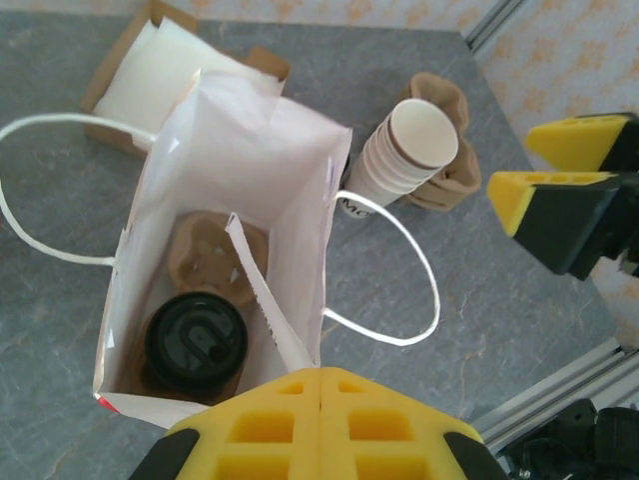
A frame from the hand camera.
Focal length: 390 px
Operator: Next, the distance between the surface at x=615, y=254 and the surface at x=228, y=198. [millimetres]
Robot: 337 mm
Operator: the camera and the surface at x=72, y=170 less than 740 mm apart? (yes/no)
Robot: Yes
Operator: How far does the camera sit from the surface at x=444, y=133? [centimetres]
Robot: 45.7 cm
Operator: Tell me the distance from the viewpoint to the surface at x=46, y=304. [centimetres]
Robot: 40.5 cm
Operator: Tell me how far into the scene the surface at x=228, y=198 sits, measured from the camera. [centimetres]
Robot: 42.4 cm
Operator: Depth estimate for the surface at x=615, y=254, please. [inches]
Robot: 8.4 in
